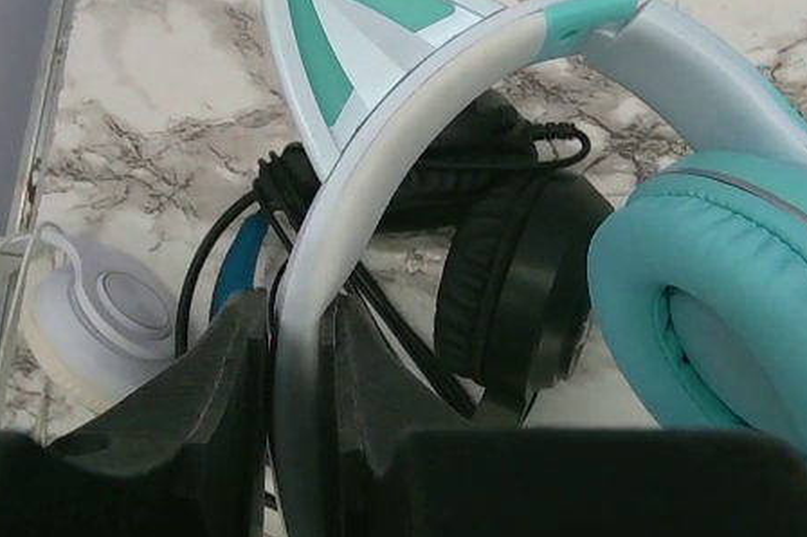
### Looking from the camera, where would a wedge on the cat ear stop it from drifting sideways into the black headphones located at <514, 303>, left or right?
right

### Turned upside down, would this picture show the black headphones located at <514, 303> on the gripper's left?
yes

### To measure how far the teal headphones located at <746, 276> is from the gripper, holding the tape's zero end at the gripper, which way would the tape run as seen from the camera, left or right?
right

### Sweeping the cat ear farther from the teal headphones located at <746, 276>: fingers go on which side of the cat ear, left or right, in the camera view?
right

### Applying a synthetic depth-of-field filter focused right near the lens, which would lose more detail, the black headphones located at <514, 303> or the cat ear?
the black headphones

